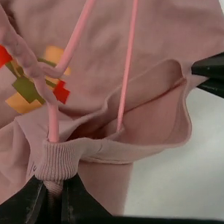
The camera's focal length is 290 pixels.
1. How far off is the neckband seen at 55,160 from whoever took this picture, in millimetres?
118
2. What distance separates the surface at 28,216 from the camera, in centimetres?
7.9
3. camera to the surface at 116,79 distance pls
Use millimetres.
285
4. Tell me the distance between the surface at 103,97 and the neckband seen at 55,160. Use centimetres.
16.4
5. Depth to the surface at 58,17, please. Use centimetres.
28.9
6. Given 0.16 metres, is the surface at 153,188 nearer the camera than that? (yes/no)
no
